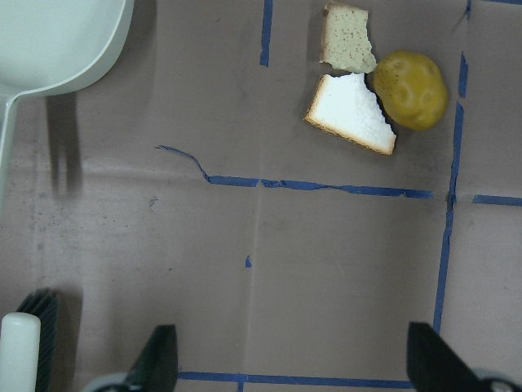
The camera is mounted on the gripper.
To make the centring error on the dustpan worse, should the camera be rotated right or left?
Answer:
right
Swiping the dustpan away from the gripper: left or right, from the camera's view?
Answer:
left
